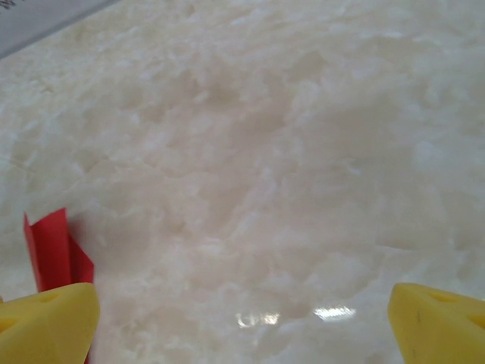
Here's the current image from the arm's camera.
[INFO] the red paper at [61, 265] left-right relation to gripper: left
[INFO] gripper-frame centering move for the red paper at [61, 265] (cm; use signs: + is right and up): -16.8, -11.4
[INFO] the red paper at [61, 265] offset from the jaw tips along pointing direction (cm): 14.7
